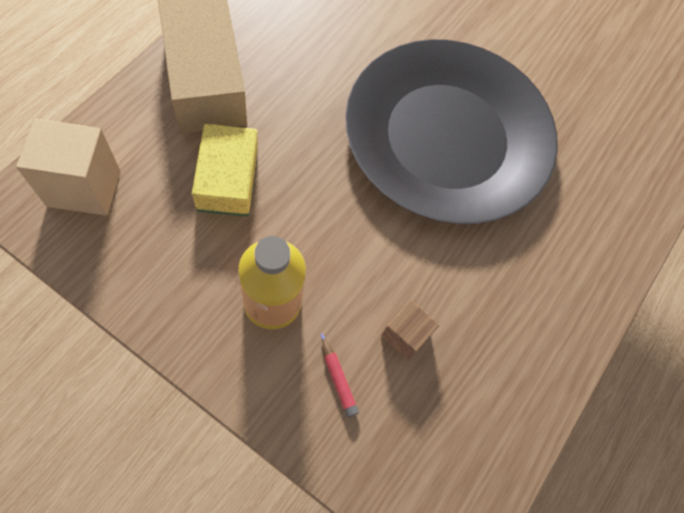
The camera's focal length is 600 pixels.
Of the bottle at pixel 272,282 and point 403,78, which lies nearer to the camera? The bottle at pixel 272,282
Let me know the depth of the marker at pixel 339,380. 59.2 centimeters
Estimate the distance between the camera and the box at pixel 203,64. 65.3 centimeters
